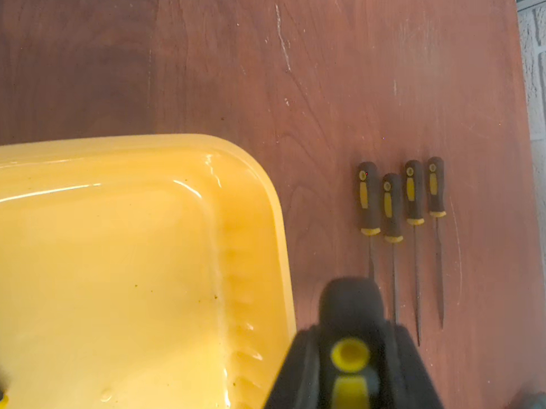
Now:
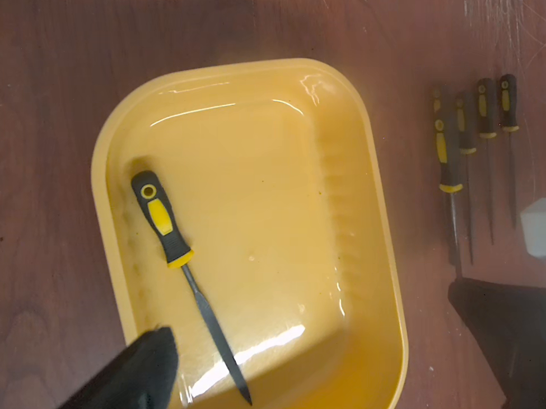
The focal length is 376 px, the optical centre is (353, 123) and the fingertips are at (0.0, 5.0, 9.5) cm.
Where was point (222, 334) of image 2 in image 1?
out of view
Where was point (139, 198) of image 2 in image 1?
out of view
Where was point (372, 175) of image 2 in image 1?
[281, 279]
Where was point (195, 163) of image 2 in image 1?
[33, 264]
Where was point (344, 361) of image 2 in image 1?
out of view
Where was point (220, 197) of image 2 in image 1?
[67, 311]
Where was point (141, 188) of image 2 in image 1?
out of view
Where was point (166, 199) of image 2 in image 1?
out of view
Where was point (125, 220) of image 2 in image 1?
out of view
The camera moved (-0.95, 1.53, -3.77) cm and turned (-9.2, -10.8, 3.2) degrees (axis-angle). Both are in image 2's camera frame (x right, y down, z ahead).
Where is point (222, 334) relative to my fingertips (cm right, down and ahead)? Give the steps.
Same point in image 1: out of view, so can't triangulate
Depth by eye ≈ 26.6 cm
Right of the camera ≈ -9.3 cm
Down from the camera ≈ 13.9 cm
From the fingertips = (right, down, depth) - fingertips = (-9.3, 13.9, 26.6) - (0.0, 5.0, 9.5) = (-9.3, 8.9, 17.1) cm
Between the fingers? no
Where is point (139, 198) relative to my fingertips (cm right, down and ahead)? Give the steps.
Same point in image 1: out of view, so can't triangulate
Depth by eye ≈ 23.7 cm
Right of the camera ≈ -13.5 cm
Down from the camera ≈ 4.4 cm
From the fingertips = (right, down, depth) - fingertips = (-13.5, 4.4, 23.7) - (0.0, 5.0, 9.5) = (-13.5, -0.6, 14.2) cm
Between the fingers? no
